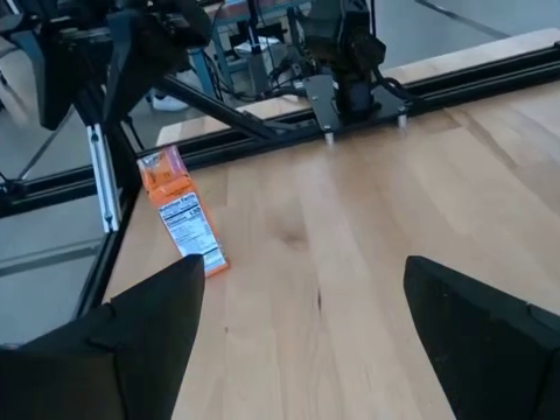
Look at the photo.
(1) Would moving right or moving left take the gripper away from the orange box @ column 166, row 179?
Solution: Right.
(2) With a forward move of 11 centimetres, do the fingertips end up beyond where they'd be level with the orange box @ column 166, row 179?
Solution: No.
